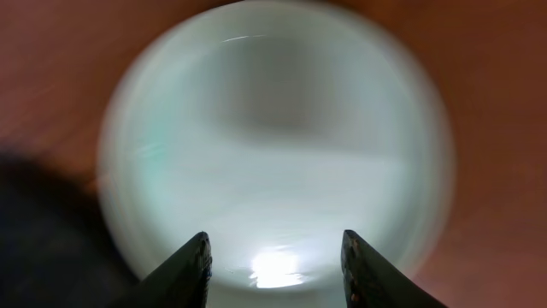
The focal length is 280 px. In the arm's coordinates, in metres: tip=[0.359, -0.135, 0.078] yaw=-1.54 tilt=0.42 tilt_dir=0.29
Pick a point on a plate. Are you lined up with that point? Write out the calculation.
Plate: at (273, 146)
Where the gripper would land: (286, 205)
Offset right in the picture ~ -0.008 m
Offset up in the picture ~ 0.037 m
Picture right, in the arm's axes = (cos(yaw), sin(yaw)) = (cos(-1.54), sin(-1.54)) = (0.031, -1.000)
Picture up, in the arm's axes = (-sin(yaw), cos(yaw)) = (1.000, 0.031)
Move = offset right * picture right + offset up * picture up = -0.008 * (0.031, -1.000) + 0.037 * (1.000, 0.031) = (0.037, 0.009) m
Goal = tip + move = (0.359, -0.135) + (0.037, 0.009) = (0.396, -0.126) m
Distance to move = sqrt(0.037**2 + 0.009**2) = 0.038 m
Lined up (within 0.02 m)? 0.038 >= 0.02, so no
